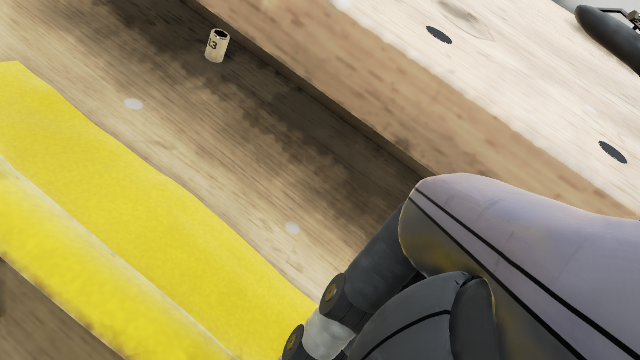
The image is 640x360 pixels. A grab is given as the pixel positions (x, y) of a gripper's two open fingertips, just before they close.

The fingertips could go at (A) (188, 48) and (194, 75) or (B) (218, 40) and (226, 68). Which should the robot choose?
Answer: B

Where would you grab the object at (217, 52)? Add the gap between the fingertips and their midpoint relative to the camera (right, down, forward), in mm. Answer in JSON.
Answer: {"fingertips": [[195, 45], [234, 60]], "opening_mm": 41, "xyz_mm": [-106, -129, 433]}

